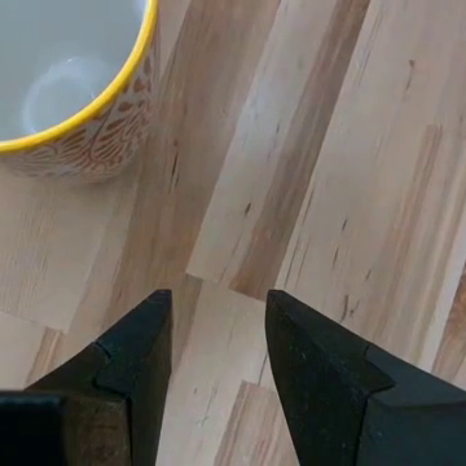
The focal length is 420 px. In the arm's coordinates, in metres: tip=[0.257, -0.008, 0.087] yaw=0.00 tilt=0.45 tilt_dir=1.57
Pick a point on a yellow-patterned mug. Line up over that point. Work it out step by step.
Yellow-patterned mug: at (12, 79)
Where the gripper would land: (207, 294)
Offset right in the picture ≈ -0.095 m
Offset up in the picture ≈ 0.103 m
Picture right, in the arm's axes = (cos(yaw), sin(yaw)) = (cos(0.00), sin(0.00)) = (1.000, 0.000)
Picture up, in the arm's axes = (-sin(yaw), cos(yaw)) = (0.000, 1.000)
Move = offset right · picture right + offset up · picture up = -0.095 · (1.000, 0.000) + 0.103 · (0.000, 1.000) = (-0.095, 0.103) m
Target = tip + move = (0.257, -0.008) + (-0.095, 0.103) = (0.162, 0.095) m
Length of the move = √((-0.095)² + 0.103²) = 0.140 m
Already lined up (within 0.02 m)? 0.140 ≥ 0.02, so no
